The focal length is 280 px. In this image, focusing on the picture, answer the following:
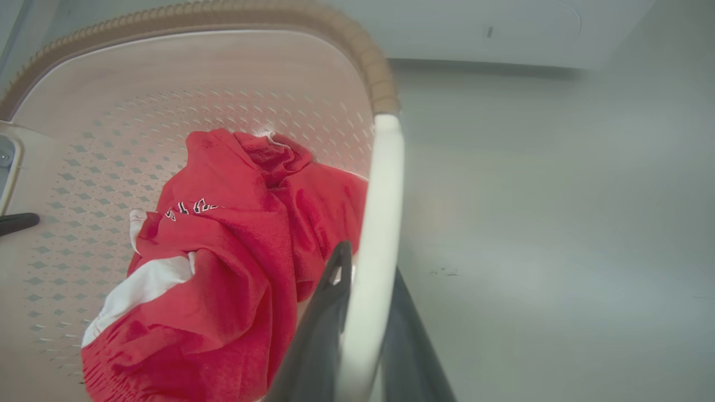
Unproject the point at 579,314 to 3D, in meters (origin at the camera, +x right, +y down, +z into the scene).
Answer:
(0.257, 0.104, 0.308)

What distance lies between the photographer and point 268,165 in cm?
23.0

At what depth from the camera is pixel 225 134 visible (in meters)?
0.227

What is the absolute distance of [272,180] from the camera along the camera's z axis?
0.226m

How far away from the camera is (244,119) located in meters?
0.225

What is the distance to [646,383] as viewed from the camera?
28.6 cm

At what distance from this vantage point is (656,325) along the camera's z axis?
0.289m

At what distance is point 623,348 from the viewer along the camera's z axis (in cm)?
29.9

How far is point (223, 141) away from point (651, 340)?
49.0 cm

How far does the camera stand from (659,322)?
288 millimetres

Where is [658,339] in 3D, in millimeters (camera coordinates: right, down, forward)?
(338, 129, 287)

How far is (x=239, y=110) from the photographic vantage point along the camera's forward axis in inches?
8.55

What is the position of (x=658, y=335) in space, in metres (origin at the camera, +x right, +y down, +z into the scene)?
(0.339, 0.125, 0.288)
